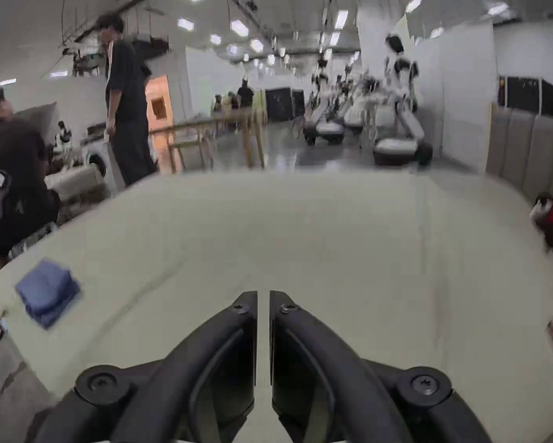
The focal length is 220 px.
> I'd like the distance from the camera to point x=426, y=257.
43.7 centimeters
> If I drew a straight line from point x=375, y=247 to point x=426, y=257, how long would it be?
12.5 centimeters
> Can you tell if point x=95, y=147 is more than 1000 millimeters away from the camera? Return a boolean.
true
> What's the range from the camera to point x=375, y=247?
49.8 centimeters
